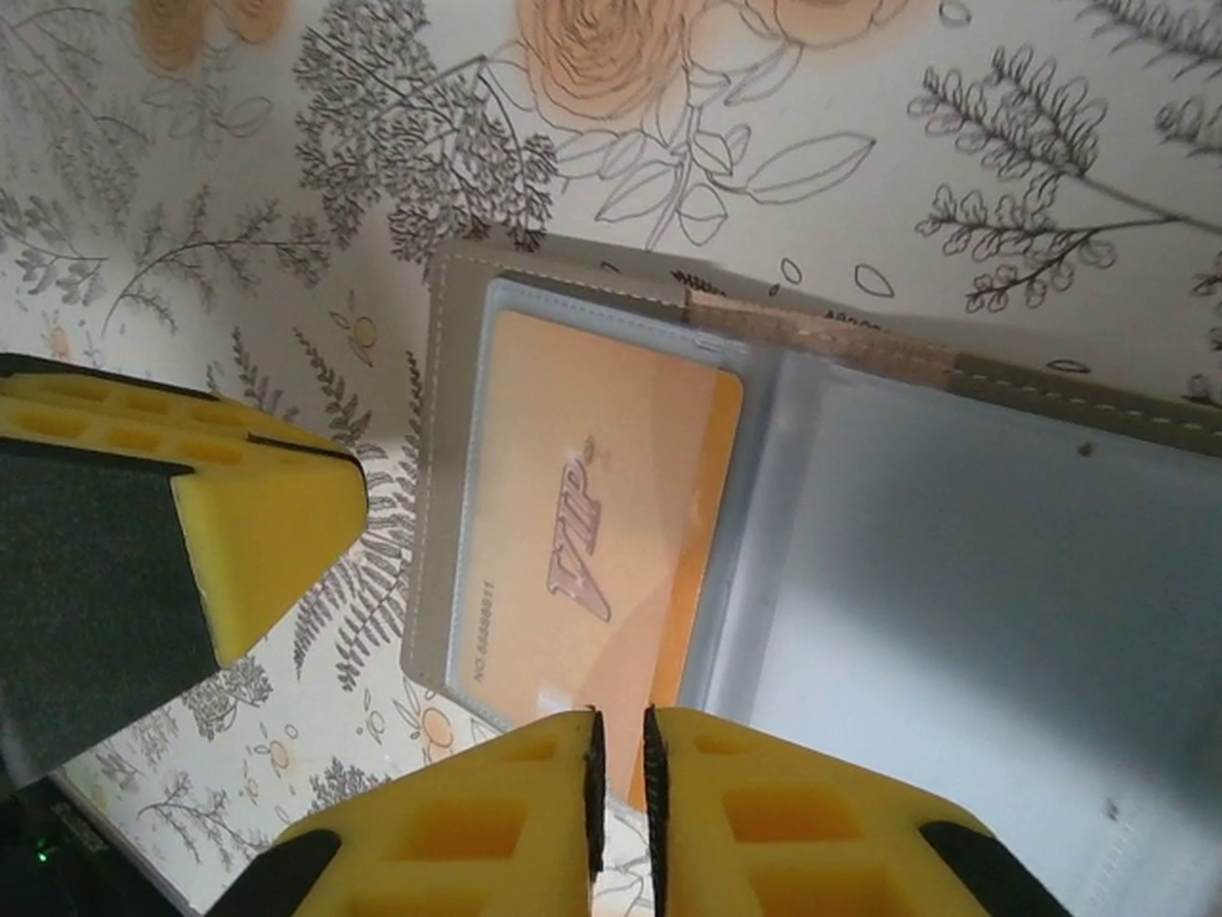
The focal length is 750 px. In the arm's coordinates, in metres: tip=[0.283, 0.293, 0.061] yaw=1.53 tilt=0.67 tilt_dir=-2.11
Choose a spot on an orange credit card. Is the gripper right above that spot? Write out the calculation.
Orange credit card: pixel (604, 447)
Spot straight below the gripper: (752, 643)
Gap right in the picture ≈ -0.031 m
Gap up in the picture ≈ 0.031 m
Picture right, in the arm's axes = (cos(yaw), sin(yaw)) = (cos(1.53), sin(1.53)) = (0.041, 0.999)
Picture up, in the arm's axes = (-sin(yaw), cos(yaw)) = (-0.999, 0.041)
Move = gap right · picture right + gap up · picture up = -0.031 · (0.041, 0.999) + 0.031 · (-0.999, 0.041) = (-0.032, -0.030) m
New position = tip + move = (0.283, 0.293) + (-0.032, -0.030) = (0.251, 0.263) m
Distance to move = √((-0.032)² + (-0.030)²) = 0.044 m
Lined up (within 0.02 m)? 0.044 ≥ 0.02, so no
